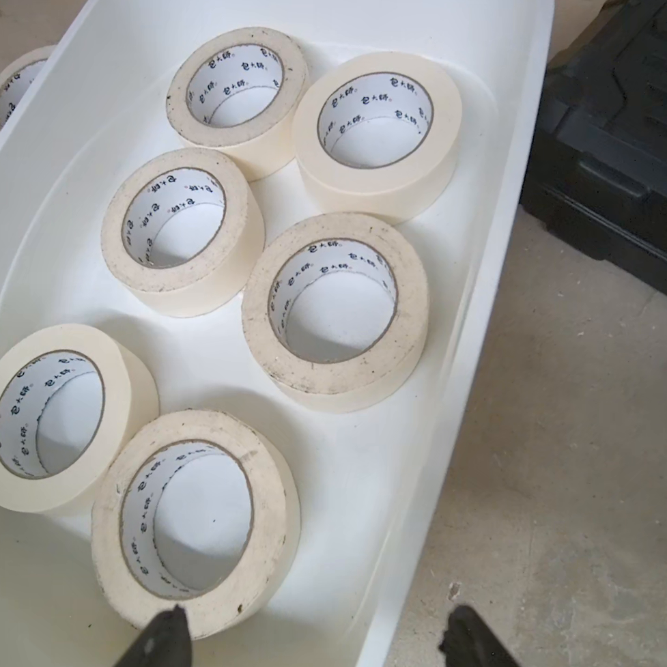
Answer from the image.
[request] If the gripper moved left, as seen from its wrist camera, would that carry it toward the top cream-beige masking tape roll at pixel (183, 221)?
A: yes
B: no
[reply] A: yes
[request] Which gripper side, right or left, should face the top cream-beige masking tape roll for a sideways push, as the camera sees it?
A: right
B: left
[reply] B: left
